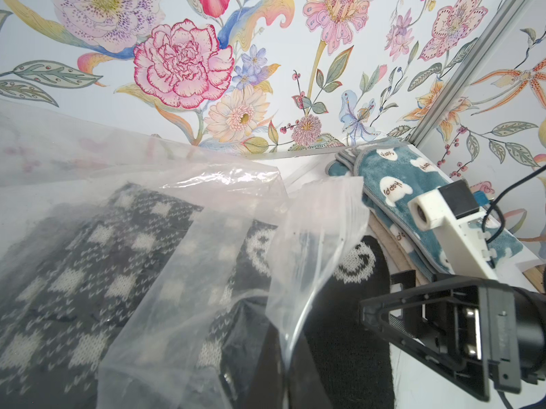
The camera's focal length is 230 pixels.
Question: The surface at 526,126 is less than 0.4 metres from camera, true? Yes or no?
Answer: No

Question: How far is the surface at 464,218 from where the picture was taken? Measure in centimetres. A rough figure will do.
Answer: Depth: 19 centimetres.

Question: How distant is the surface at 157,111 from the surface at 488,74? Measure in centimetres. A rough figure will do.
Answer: roughly 84 centimetres

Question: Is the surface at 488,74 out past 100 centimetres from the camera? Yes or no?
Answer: No

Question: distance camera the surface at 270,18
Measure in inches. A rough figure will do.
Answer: It's roughly 15 inches from the lens.

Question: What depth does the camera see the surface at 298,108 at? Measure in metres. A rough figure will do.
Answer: About 0.53 metres from the camera.

